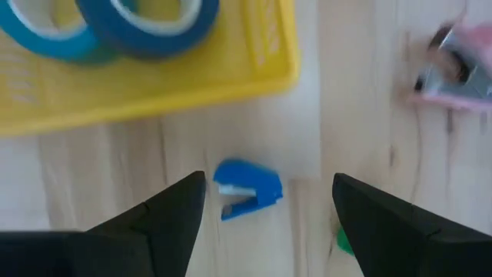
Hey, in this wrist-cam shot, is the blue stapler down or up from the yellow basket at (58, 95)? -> down
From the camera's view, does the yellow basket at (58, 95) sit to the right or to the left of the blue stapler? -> left
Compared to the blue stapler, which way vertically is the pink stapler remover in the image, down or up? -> up
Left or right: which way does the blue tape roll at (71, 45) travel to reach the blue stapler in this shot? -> right
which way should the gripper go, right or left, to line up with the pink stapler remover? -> right
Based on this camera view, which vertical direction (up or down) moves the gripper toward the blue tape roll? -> up
